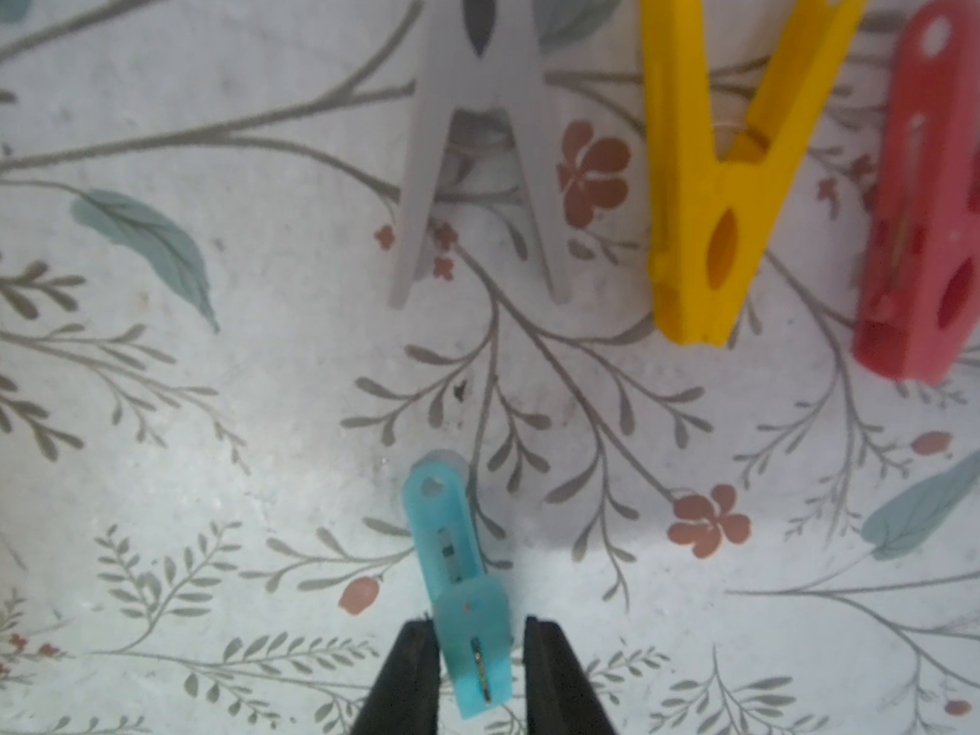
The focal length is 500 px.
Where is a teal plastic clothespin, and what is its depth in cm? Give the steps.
Pixel: (468, 629)
Opposite edges: (431, 454), (494, 706)
Size in pixels = sqrt((494 - 431)^2 + (706 - 454)^2) = 260 px
Physical size ≈ 5.1 cm
Depth = focal length * physical size / size in pixels = 500 * 5.1 / 260 = 9.8 cm
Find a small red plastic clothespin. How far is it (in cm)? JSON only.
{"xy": [963, 200], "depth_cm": 7.8}
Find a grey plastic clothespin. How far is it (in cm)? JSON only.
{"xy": [482, 67], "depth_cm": 6.8}
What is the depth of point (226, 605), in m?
0.112
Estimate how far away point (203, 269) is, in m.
0.087
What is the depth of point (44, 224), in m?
0.083
